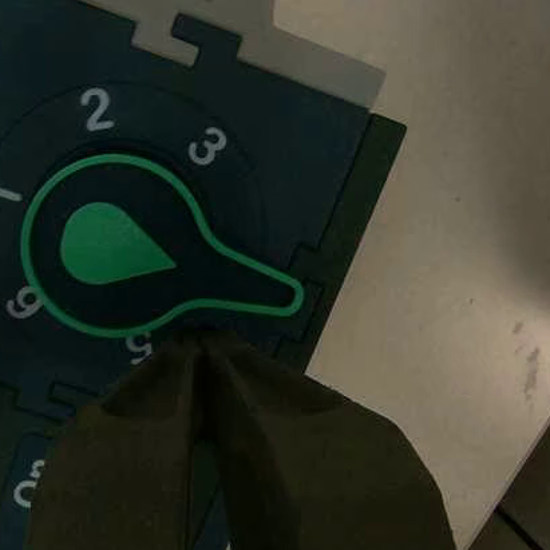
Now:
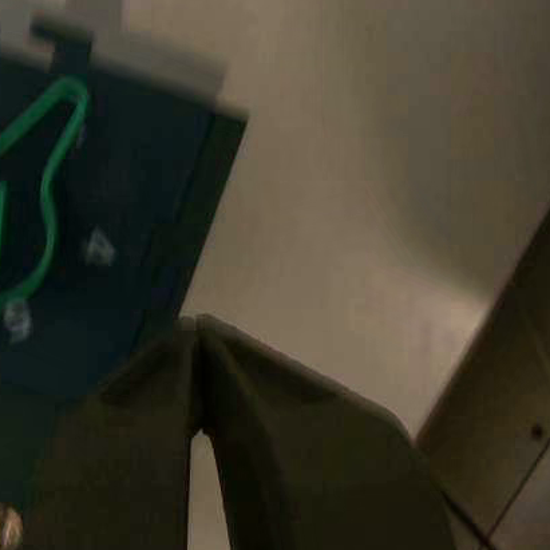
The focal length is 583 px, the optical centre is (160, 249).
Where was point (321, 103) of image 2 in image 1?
[432, 116]
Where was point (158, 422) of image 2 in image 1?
on the gripper
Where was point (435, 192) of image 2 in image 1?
[549, 212]
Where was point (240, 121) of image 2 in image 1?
[395, 133]
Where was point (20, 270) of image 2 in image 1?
[160, 297]
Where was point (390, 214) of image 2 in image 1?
[499, 236]
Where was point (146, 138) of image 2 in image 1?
[292, 151]
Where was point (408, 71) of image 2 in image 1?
[526, 83]
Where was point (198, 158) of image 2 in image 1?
[348, 174]
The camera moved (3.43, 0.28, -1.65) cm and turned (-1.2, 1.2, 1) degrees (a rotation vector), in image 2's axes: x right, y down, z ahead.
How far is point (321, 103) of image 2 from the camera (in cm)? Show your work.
Same point in image 1: (432, 116)
Lens distortion: small
With the camera's turn undone = (432, 116) rotated by (1.2, -1.2, -1) degrees = (416, 100)
Disparity in x = 416 - 321 = 95 px
Pixels from centre = 416 - 160 = 256 px
Depth = (focal length · move right - pixels from centre · move ahead) / disparity = (583 · 3.43 - 256 · (-1.65)) / 95 = (1999.69 - (-422.4)) / 95 = 2422.09 / 95 = 25.5 cm
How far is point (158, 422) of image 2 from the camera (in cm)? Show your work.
Same point in image 1: it moves with the camera, so can't triangulate
Estimated depth ≈ 8.7 cm
